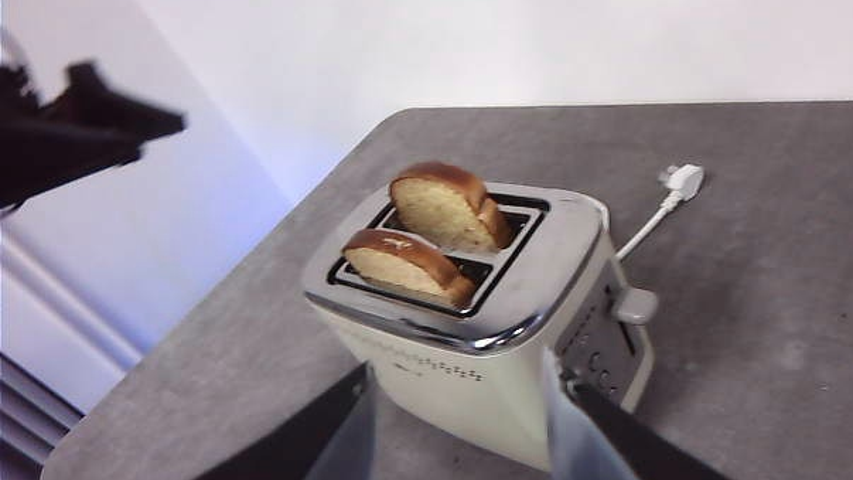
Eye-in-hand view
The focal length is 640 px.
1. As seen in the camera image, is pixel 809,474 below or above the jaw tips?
below
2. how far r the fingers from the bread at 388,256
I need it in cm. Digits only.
33
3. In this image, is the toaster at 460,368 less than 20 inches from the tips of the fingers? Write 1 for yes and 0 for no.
1
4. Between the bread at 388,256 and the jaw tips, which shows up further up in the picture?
the bread at 388,256
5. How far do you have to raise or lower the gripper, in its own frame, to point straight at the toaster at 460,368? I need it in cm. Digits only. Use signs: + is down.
16
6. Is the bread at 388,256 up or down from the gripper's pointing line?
down
